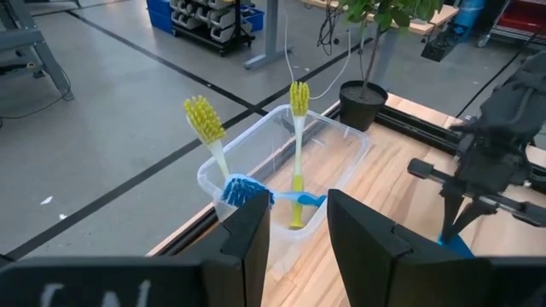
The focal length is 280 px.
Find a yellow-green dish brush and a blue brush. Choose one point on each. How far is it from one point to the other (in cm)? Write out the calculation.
Yellow-green dish brush: at (203, 119), depth ~ 36.1 cm
Blue brush: at (243, 187), depth ~ 33.9 cm
Difference across the image ~ 10.2 cm
Depth difference = 36.1 - 33.9 = 2.2 cm
Distance = sqrt(difference across the image**2 + depth difference**2) = sqrt(10.2**2 + 2.2**2) = 10.4 cm
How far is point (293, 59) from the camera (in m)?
3.085
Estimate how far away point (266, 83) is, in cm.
267.9
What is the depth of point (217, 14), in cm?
282.9
